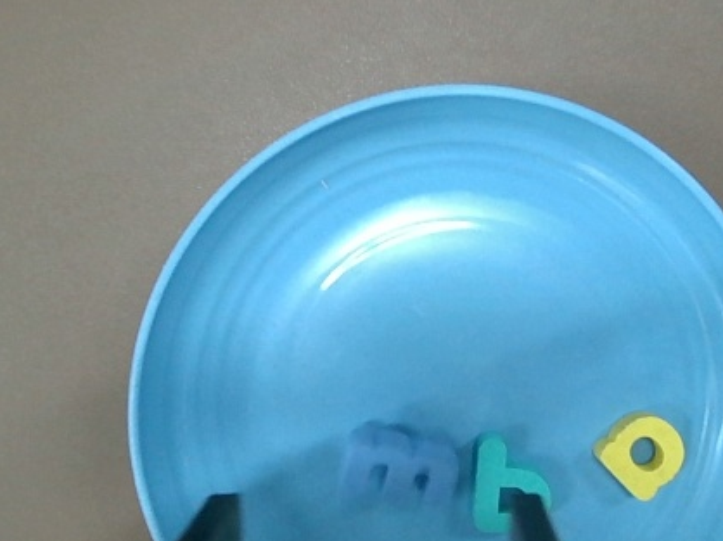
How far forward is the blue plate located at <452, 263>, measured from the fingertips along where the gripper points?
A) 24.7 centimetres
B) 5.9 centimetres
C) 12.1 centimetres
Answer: B) 5.9 centimetres
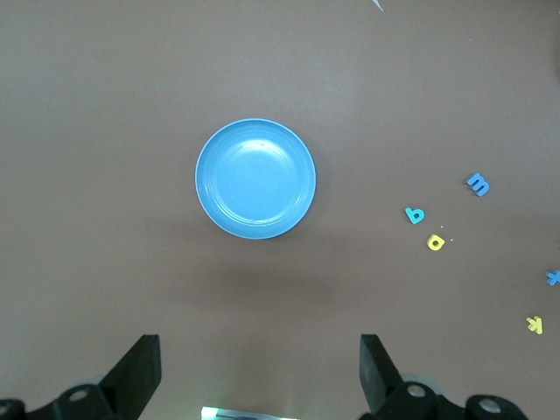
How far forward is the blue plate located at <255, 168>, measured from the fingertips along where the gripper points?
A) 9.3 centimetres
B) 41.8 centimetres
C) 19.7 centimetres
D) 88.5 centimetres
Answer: B) 41.8 centimetres
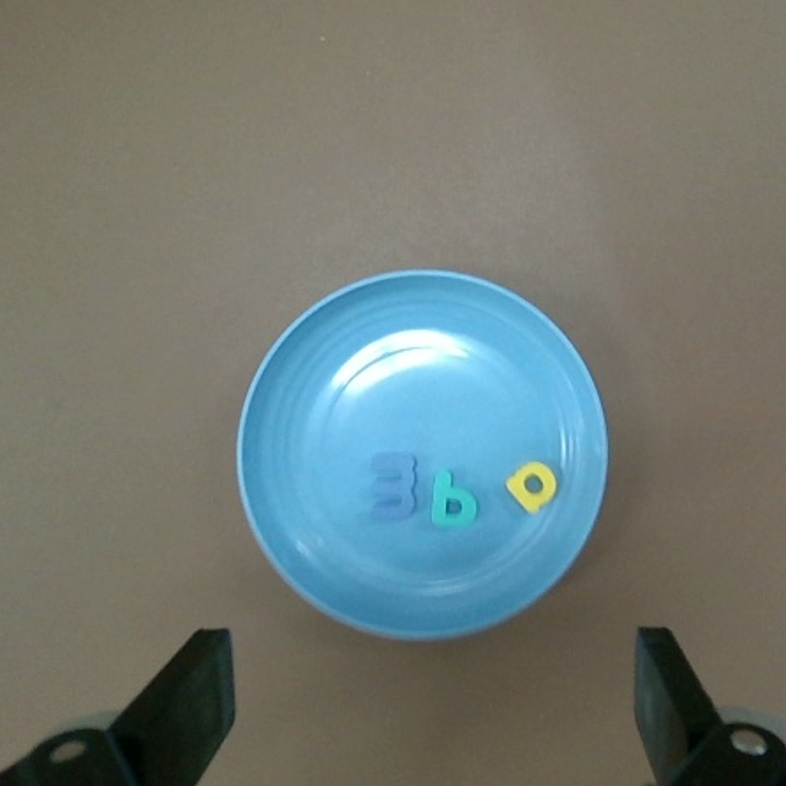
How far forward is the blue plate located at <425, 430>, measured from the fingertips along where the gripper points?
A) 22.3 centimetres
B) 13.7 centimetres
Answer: A) 22.3 centimetres
